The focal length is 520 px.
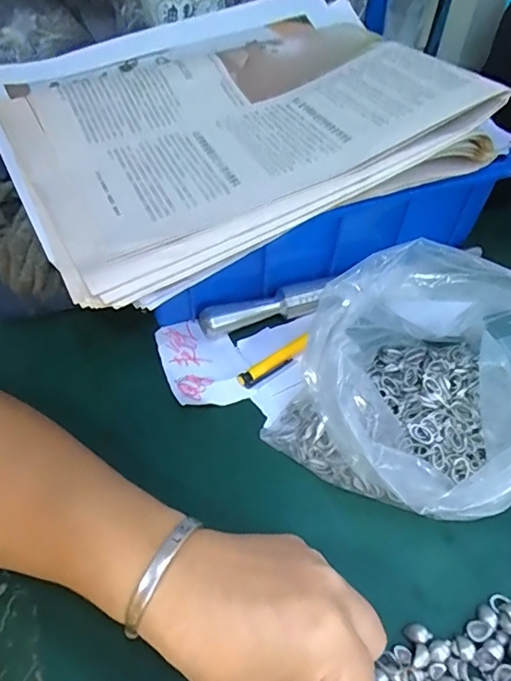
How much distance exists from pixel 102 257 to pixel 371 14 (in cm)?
174.6

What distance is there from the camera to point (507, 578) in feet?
0.938

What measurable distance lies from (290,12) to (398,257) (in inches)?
10.58

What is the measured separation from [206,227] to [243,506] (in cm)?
16.4

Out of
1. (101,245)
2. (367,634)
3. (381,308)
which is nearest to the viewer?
(367,634)

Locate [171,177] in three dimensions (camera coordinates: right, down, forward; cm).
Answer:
(-5.1, -9.9, 32.9)

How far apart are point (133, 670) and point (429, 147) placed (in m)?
0.329

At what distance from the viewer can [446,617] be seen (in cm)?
27.0

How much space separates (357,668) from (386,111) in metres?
0.305

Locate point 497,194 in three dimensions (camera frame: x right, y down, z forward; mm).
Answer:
(213, -128, 464)

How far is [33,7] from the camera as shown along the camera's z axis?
1.679 m

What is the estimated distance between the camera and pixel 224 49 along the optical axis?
418mm

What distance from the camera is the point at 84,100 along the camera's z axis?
1.207ft

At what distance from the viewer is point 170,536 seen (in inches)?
8.88

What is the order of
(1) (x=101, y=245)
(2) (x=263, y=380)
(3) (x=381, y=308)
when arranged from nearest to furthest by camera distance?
1. (1) (x=101, y=245)
2. (3) (x=381, y=308)
3. (2) (x=263, y=380)

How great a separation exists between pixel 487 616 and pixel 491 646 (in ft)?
0.048

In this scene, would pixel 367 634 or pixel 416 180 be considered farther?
pixel 416 180

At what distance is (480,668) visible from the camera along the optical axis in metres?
0.253

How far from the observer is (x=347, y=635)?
20.3cm

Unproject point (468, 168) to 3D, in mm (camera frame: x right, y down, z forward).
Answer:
(139, -111, 346)

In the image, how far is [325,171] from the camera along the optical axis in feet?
1.042

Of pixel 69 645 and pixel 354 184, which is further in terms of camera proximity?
pixel 354 184

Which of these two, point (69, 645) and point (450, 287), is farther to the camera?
point (450, 287)
